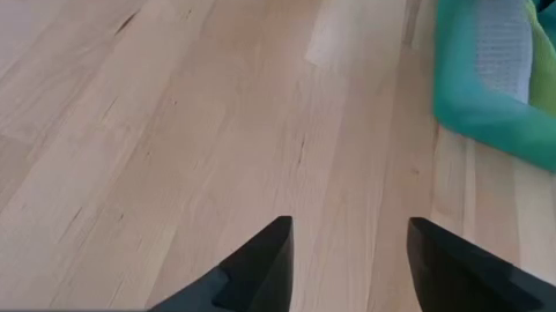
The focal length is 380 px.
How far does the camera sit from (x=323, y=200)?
11.26 inches

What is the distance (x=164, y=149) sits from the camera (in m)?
0.270

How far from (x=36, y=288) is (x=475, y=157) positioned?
364mm

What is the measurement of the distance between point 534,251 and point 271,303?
0.344 meters

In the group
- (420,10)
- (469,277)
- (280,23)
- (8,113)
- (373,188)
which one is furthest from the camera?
(420,10)

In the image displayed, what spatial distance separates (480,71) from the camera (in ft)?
1.083

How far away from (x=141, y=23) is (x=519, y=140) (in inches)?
14.29

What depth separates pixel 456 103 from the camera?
34.8 centimetres

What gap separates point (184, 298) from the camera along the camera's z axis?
6.2cm

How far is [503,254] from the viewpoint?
0.310m

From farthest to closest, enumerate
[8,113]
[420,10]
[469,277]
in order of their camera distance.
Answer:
[420,10] → [8,113] → [469,277]

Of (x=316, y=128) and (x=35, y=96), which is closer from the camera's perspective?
(x=35, y=96)

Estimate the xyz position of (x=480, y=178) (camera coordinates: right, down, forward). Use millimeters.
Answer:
(194, 21, 344)

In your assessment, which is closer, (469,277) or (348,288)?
(469,277)

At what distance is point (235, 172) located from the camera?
0.276 meters

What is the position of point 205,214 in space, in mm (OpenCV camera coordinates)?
(-48, 39, 255)

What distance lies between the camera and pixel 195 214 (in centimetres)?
25.4

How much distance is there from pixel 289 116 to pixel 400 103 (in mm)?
119

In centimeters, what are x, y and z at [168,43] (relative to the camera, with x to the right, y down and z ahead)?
(-8.7, -9.0, 31.4)

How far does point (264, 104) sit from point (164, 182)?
103mm

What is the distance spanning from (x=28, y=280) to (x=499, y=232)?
0.352 m

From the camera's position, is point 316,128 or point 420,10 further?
point 420,10

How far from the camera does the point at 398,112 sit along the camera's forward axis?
1.161ft
